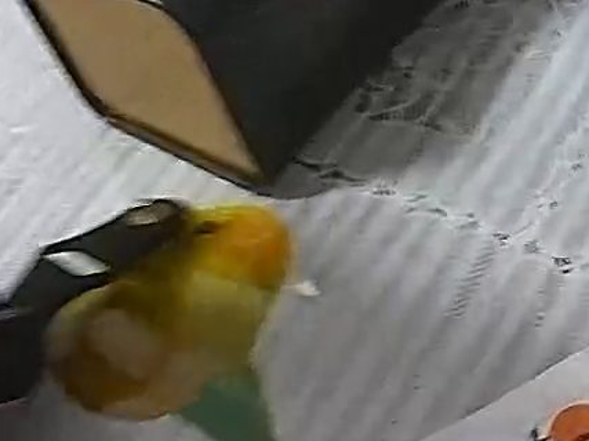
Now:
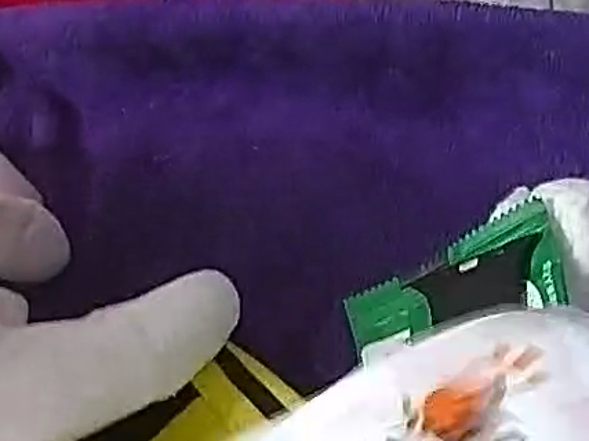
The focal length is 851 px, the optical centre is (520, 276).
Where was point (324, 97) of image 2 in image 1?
out of view
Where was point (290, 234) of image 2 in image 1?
out of view
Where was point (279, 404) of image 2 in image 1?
out of view
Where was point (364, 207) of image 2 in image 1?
out of view
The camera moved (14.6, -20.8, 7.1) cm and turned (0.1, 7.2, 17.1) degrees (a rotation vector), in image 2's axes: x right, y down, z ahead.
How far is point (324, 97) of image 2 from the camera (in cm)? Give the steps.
Same point in image 1: out of view, so can't triangulate
Estimated depth ≈ 22.9 cm
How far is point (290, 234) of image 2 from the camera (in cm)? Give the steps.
Same point in image 1: out of view, so can't triangulate
Estimated depth ≈ 21.7 cm
